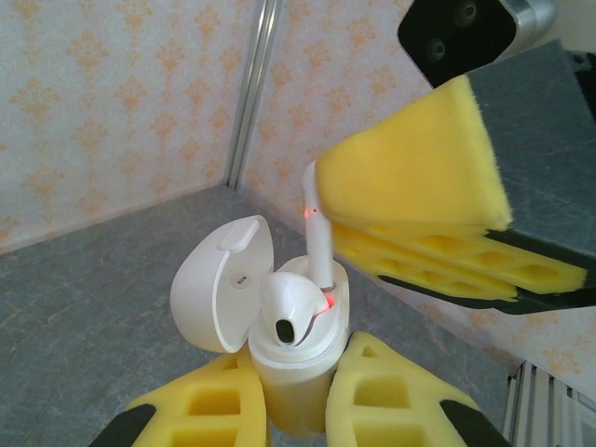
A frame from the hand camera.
Query: Does the white earbud at (292, 300) stretch wider than 2.7 centimetres? Reply YES or NO.
Result: NO
